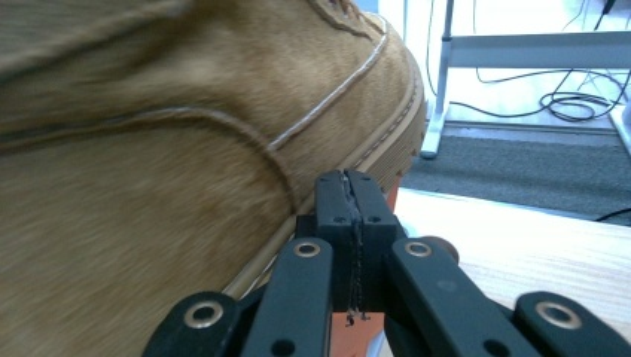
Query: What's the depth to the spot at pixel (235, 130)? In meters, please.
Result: 0.110 m.
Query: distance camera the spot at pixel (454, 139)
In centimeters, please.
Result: Roughly 148.7 cm.
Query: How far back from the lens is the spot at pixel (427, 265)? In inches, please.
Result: The depth is 2.6 in.
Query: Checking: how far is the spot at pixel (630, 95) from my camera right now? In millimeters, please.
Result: The camera is 1465 mm from the spot at pixel (630, 95).
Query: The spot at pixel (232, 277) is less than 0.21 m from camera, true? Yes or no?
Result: yes
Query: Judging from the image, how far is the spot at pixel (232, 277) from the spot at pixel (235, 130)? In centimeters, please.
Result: 4.9 cm
